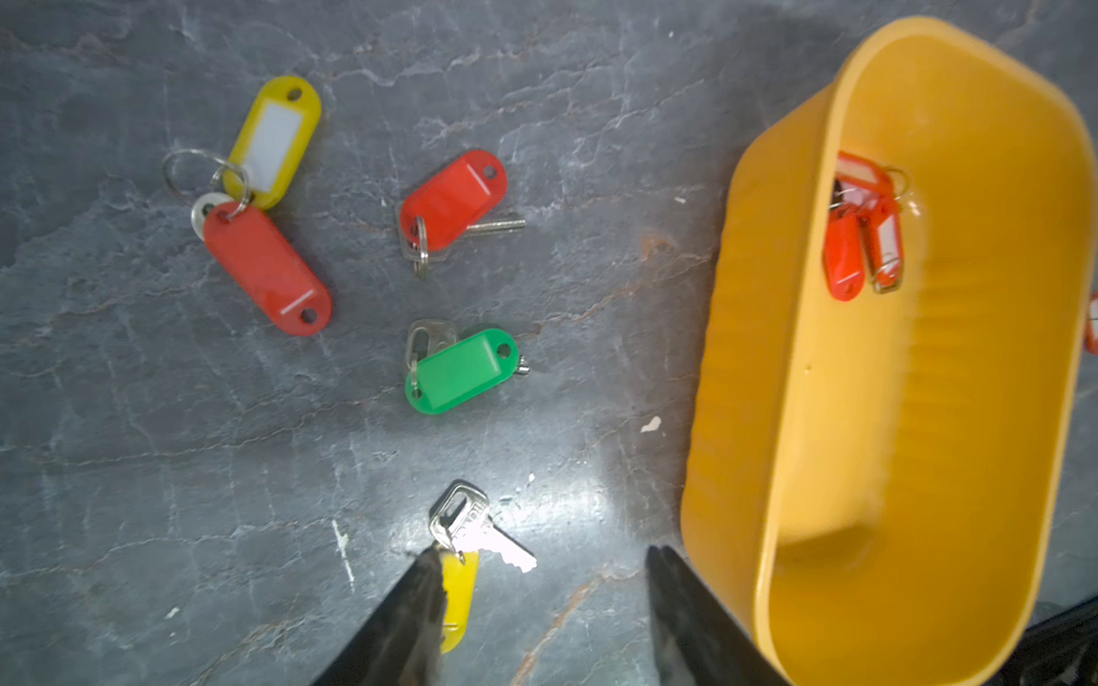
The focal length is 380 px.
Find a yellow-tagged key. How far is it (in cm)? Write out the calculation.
Position in the image: (272, 141)
Endpoints: (251, 188), (301, 78)
Size in pixels = √((301 − 251)² + (188 − 78)²) = 121 px
Actual size ≈ 4.2 cm
Distance = focal length × actual size / size in pixels = 380 × 4.2 / 121 = 13.2 cm
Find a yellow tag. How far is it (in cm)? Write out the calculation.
Position in the image: (459, 575)
Endpoints: (459, 558), (460, 640)
Size in pixels = √((460 − 459)² + (640 − 558)²) = 82 px
Actual size ≈ 3.6 cm
Distance = focal length × actual size / size in pixels = 380 × 3.6 / 82 = 16.7 cm
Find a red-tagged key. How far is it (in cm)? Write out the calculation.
Position in the image: (246, 241)
Endpoints: (244, 289), (291, 247)
Size in pixels = √((291 − 244)² + (289 − 247)²) = 63 px
Actual size ≈ 2.2 cm
Distance = focal length × actual size / size in pixels = 380 × 2.2 / 63 = 13.3 cm
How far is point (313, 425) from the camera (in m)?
0.150
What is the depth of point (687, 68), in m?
0.186
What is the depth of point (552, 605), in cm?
18.3
